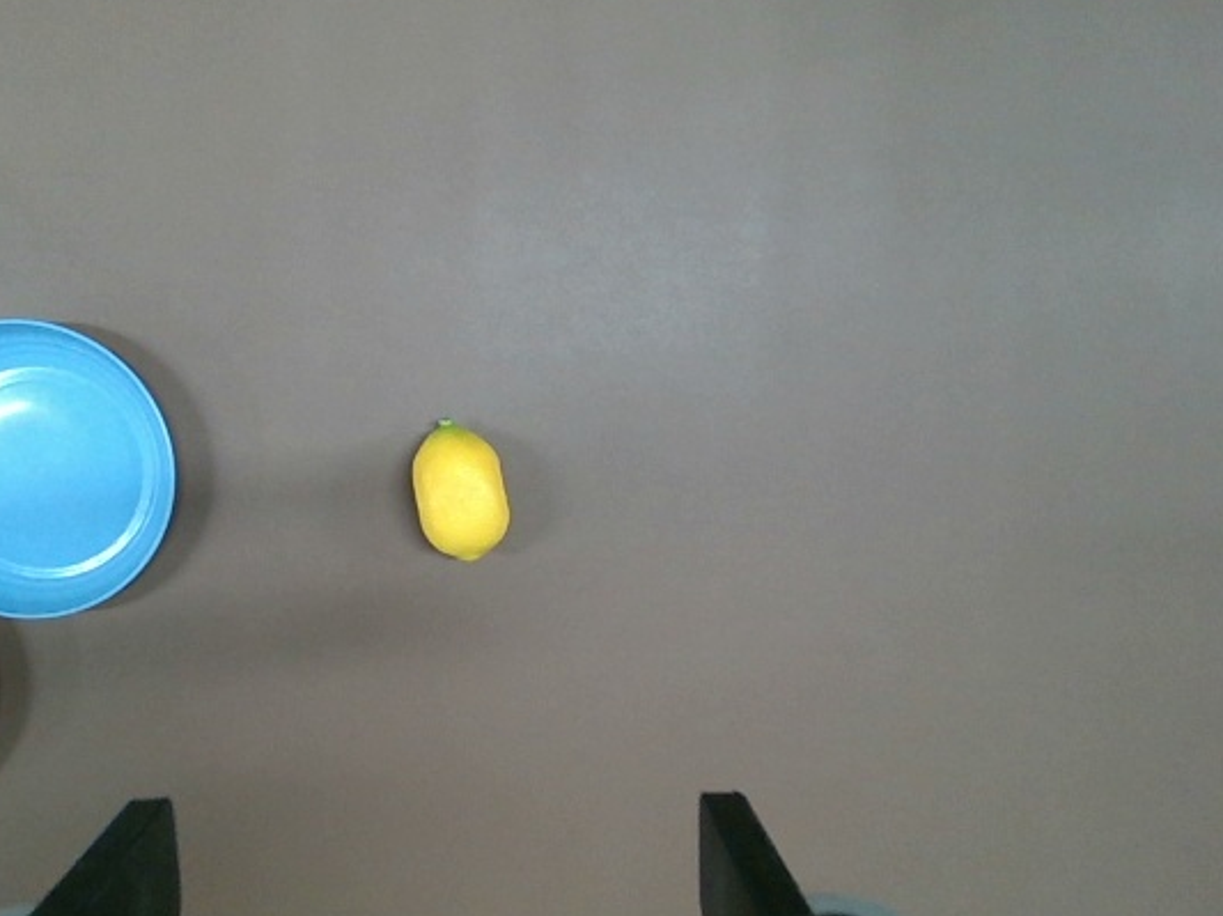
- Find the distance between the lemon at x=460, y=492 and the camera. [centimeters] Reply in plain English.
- The lemon at x=460, y=492 appears at a camera distance of 55.0cm.
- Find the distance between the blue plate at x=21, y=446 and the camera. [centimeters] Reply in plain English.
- The blue plate at x=21, y=446 appears at a camera distance of 59.4cm.
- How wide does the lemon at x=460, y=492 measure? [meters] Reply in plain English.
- The real-world width of the lemon at x=460, y=492 is close to 0.055m.
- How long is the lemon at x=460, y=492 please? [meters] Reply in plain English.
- The physical length of the lemon at x=460, y=492 comes to roughly 0.092m.
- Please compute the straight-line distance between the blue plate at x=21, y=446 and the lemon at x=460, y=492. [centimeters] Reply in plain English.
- A string stretched from the blue plate at x=21, y=446 to the lemon at x=460, y=492 would measure 30.2cm.
